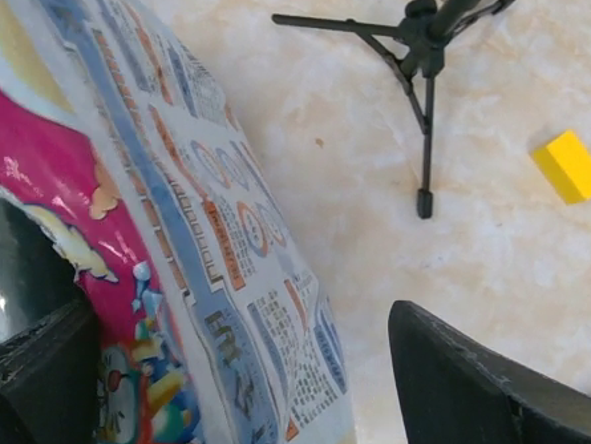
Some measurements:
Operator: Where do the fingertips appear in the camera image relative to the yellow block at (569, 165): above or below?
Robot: Below
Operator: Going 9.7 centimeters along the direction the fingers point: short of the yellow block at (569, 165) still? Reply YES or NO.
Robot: YES
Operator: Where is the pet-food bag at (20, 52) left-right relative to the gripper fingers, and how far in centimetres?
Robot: Left 5.0 centimeters
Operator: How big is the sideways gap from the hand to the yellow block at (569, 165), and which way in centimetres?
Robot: Right 23.6 centimeters
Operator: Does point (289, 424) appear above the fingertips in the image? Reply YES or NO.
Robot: NO
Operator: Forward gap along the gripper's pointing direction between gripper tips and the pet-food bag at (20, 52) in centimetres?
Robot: 3.3 centimeters
